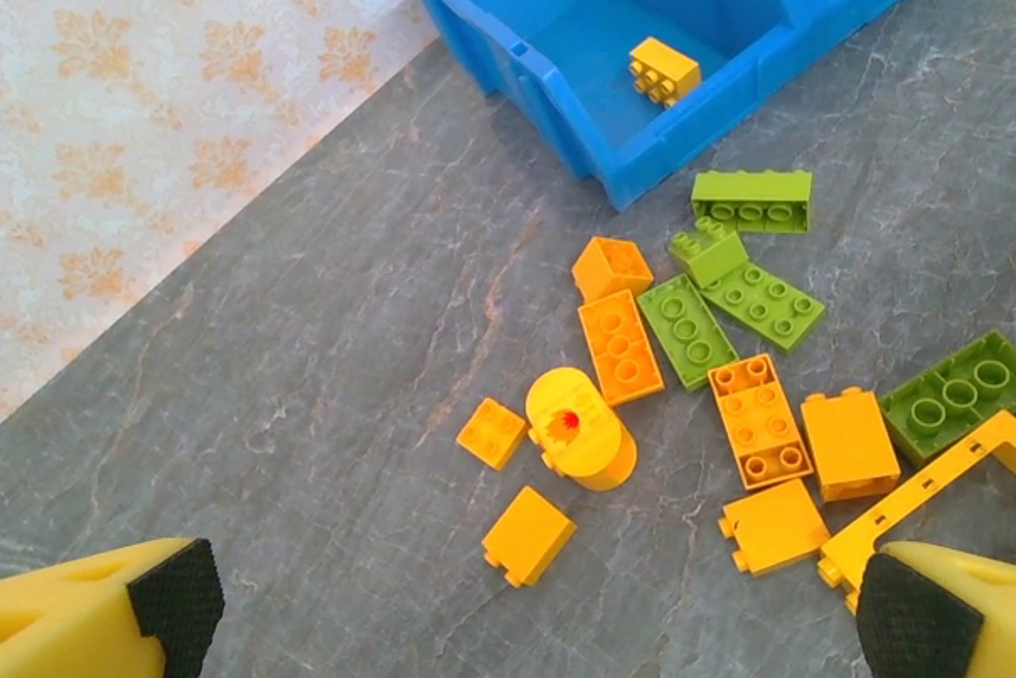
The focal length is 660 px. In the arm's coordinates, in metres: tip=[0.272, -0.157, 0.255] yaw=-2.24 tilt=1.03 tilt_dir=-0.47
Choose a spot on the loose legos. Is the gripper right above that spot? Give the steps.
Loose legos: pixel (757, 419)
Where the gripper would land: (720, 674)
Gap right in the picture ≈ 0.035 m
Gap up in the picture ≈ 0.108 m
Picture right, in the arm's axes = (cos(yaw), sin(yaw)) = (cos(-2.24), sin(-2.24)) = (-0.620, -0.784)
Picture up, in the arm's axes = (-sin(yaw), cos(yaw)) = (0.784, -0.620)
Move = gap right × picture right + gap up × picture up = 0.035 × (-0.620, -0.784) + 0.108 × (0.784, -0.620) = (0.063, -0.094) m
Target = tip + move = (0.272, -0.157) + (0.063, -0.094) = (0.335, -0.251) m
Distance to move = √(0.063² + (-0.094)²) = 0.113 m
Lined up (within 0.02 m)? 0.113 ≥ 0.02, so no
